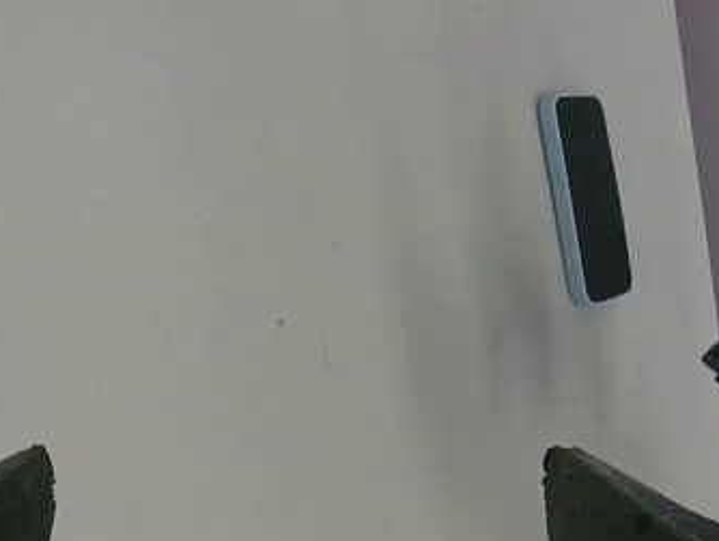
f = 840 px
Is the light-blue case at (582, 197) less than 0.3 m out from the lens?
No
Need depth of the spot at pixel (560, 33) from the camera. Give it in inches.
25.2 in
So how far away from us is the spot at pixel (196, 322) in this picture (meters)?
0.369 m
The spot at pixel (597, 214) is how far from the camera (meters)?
0.625 m
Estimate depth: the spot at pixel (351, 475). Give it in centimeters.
42.4 cm
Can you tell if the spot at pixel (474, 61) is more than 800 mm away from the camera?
No
